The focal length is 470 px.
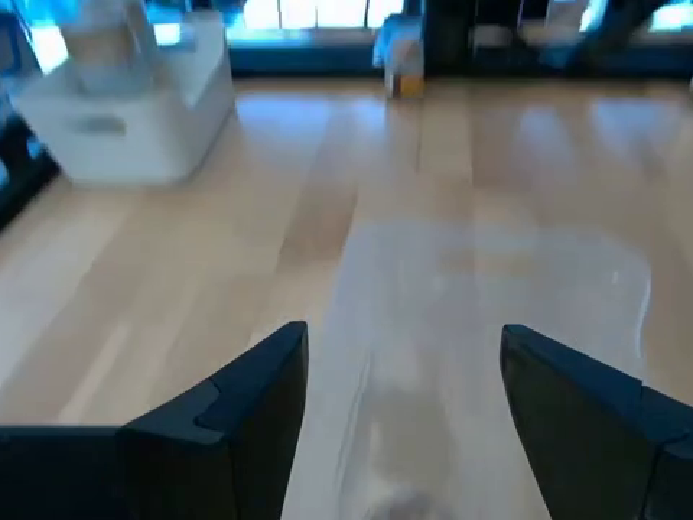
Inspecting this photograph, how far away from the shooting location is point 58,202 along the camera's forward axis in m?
0.411

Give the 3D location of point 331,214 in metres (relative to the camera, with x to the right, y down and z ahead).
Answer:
(-0.012, -0.036, 0.374)

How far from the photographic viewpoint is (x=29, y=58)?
252.2cm

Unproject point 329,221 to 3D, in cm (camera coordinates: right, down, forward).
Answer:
(-1.3, -3.0, 36.7)

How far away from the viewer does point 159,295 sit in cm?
32.4

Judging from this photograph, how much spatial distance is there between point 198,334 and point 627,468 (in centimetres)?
27.1

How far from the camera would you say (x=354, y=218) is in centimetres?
36.8

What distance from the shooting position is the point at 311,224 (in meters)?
0.367

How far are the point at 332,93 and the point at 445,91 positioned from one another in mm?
124

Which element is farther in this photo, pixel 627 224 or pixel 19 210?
pixel 19 210

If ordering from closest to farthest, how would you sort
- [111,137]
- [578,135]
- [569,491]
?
[569,491]
[111,137]
[578,135]

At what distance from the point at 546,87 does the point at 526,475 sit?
0.420 meters

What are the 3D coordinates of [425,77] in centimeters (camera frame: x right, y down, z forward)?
(9.0, -20.9, 53.5)

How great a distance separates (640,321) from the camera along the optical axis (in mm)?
280

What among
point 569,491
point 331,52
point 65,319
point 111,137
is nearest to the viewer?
point 569,491

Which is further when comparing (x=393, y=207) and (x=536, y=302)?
(x=393, y=207)

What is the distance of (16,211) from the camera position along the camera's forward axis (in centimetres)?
40.2

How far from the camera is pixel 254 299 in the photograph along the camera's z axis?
31.5 cm

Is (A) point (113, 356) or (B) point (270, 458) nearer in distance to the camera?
(B) point (270, 458)

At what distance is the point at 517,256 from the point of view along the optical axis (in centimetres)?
32.7

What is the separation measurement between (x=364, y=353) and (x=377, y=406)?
0.116ft

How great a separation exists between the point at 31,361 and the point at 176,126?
20.8 cm

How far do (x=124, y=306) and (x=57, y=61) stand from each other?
0.261 m
